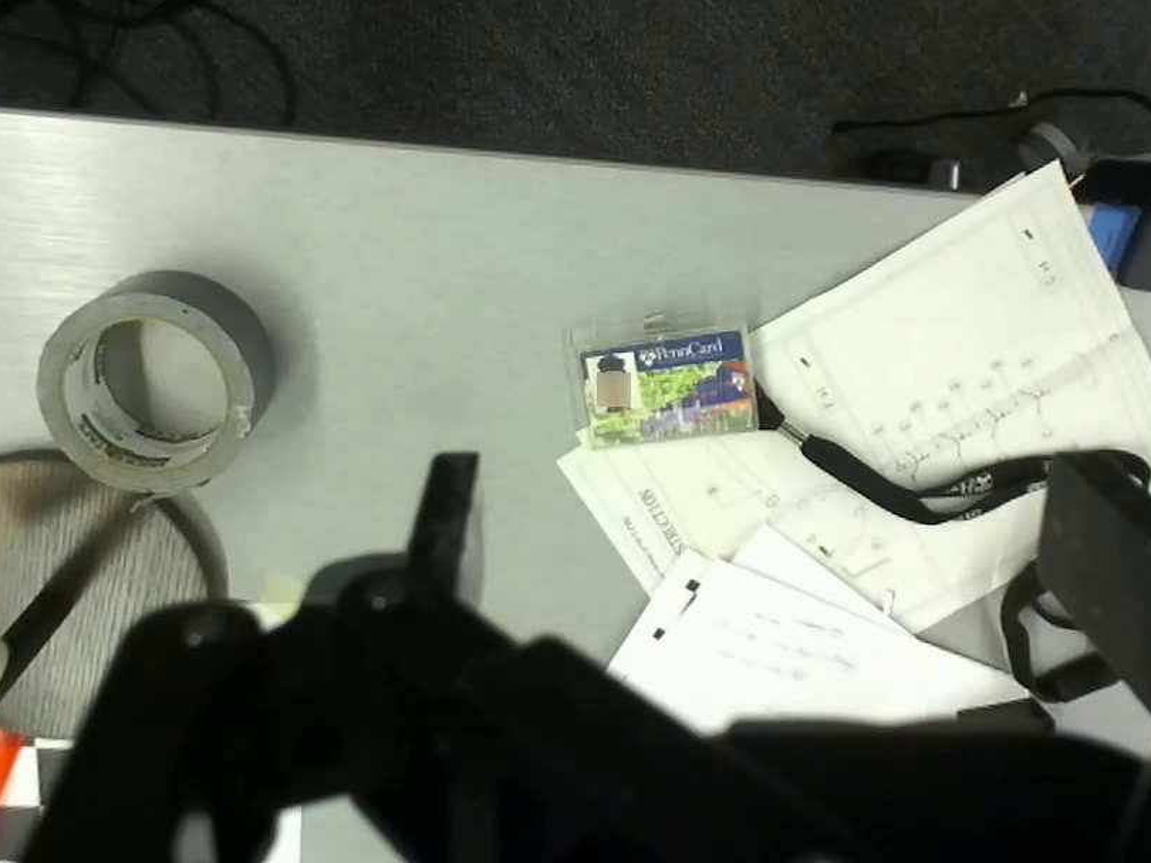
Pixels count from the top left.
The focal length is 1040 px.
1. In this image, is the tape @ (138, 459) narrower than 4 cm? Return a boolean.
false
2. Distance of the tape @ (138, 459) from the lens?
52.1 cm
